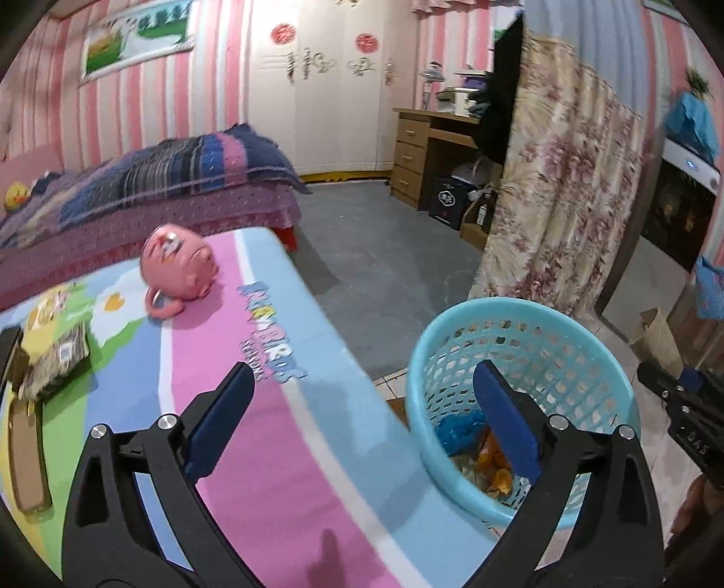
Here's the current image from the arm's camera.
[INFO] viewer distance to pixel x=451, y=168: 1821 mm
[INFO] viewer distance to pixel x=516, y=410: 75 mm
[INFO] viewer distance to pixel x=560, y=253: 697 mm
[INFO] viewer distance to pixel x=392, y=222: 1745 mm
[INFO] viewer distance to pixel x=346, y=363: 231 mm
